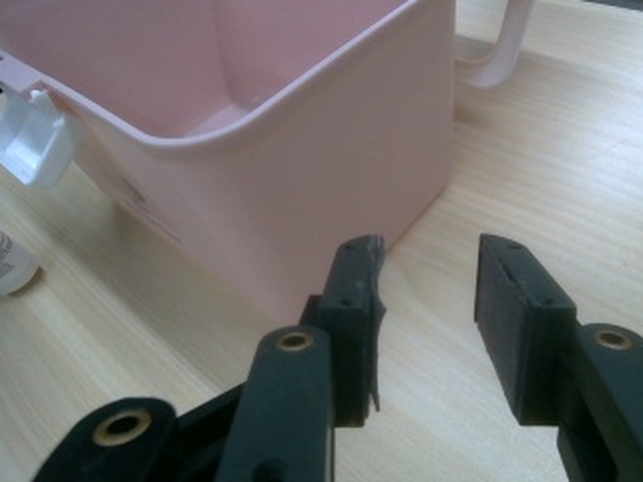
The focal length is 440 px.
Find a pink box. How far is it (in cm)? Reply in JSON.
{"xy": [220, 91], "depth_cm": 35.0}
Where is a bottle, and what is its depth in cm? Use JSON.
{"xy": [1, 266], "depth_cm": 24.4}
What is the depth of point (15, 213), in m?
0.310
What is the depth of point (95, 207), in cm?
30.5
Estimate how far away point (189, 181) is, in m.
0.142
